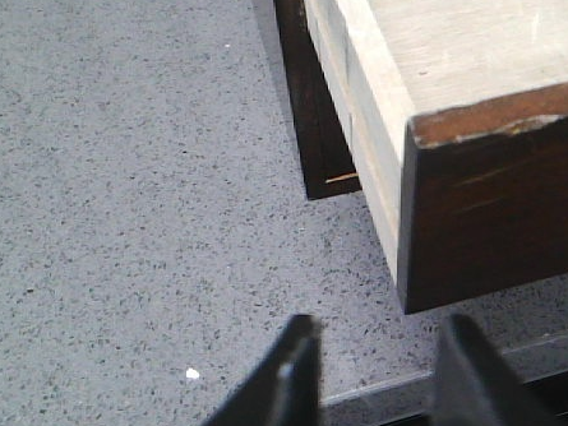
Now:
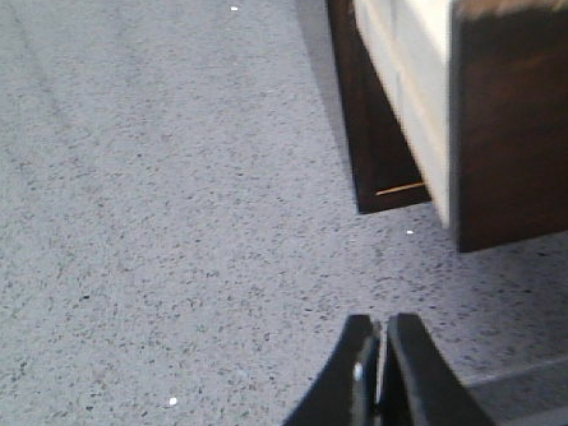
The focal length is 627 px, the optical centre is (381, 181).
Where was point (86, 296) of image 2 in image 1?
[30, 290]
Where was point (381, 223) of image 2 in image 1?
[329, 210]
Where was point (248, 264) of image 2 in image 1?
[195, 255]
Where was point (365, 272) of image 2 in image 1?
[314, 264]
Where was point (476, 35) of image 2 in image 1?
[433, 158]
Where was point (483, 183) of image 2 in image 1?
[434, 263]
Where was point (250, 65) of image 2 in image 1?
[191, 20]
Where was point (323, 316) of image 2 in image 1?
[272, 312]
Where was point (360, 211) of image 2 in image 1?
[309, 196]
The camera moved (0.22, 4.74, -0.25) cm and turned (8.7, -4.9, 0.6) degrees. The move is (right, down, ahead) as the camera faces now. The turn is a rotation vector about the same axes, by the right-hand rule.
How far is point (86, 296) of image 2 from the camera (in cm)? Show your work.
Same point in image 1: (30, 290)
Lens distortion: small
Corrected for the turn = (30, 290) rotated by (-8.7, 4.9, -0.6) degrees = (87, 388)
Disparity in y = 388 - 296 = 92 px
Pixels from centre = 388 - 181 = 207 px
Depth = (focal length * move down - pixels from centre * move ahead) / disparity = (627 * 4.74 - 207 * (-0.25)) / 92 = (2971.98 - (-51.75)) / 92 = 3023.73 / 92 = 32.9 cm
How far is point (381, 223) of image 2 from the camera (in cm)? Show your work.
Same point in image 1: (329, 210)
Lens distortion: small
Corrected for the turn = (329, 210) rotated by (-8.7, 4.9, -0.6) degrees = (383, 307)
Disparity in y = 307 - 223 = 84 px
Pixels from centre = 307 - 181 = 126 px
Depth = (focal length * move down - pixels from centre * move ahead) / disparity = (627 * 4.74 - 126 * (-0.25)) / 84 = (2971.98 - (-31.5)) / 84 = 3003.48 / 84 = 35.8 cm
